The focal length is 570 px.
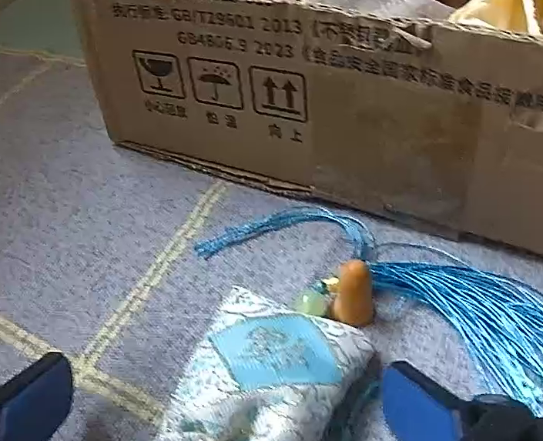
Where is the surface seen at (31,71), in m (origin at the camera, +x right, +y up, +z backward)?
(-0.138, 0.088, -0.305)

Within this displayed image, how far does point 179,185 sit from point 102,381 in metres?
0.088

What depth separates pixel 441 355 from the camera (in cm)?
16.7

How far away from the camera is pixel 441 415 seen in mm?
107

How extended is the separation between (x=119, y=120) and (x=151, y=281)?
77 millimetres

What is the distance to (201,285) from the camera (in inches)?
7.51

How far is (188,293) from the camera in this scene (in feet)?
0.619

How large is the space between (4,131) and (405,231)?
0.647ft

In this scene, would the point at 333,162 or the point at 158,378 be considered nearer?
the point at 158,378

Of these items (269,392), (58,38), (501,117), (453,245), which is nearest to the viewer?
(269,392)

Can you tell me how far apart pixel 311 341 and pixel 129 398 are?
0.057 m

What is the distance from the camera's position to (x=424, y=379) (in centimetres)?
12.4

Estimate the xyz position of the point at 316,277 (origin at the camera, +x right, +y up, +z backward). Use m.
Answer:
(0.015, -0.019, -0.190)

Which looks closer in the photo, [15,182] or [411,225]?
[411,225]

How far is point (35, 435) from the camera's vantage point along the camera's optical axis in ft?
0.352

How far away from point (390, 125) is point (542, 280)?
0.247ft

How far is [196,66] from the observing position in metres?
0.194

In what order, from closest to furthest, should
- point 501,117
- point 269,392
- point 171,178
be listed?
point 269,392
point 501,117
point 171,178

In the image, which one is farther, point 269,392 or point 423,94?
point 423,94

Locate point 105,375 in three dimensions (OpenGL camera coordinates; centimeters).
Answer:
(-5.1, -4.8, -16.7)

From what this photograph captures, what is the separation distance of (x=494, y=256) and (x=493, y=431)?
0.384 feet

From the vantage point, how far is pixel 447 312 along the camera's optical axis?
0.176 m

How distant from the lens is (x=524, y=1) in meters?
0.212
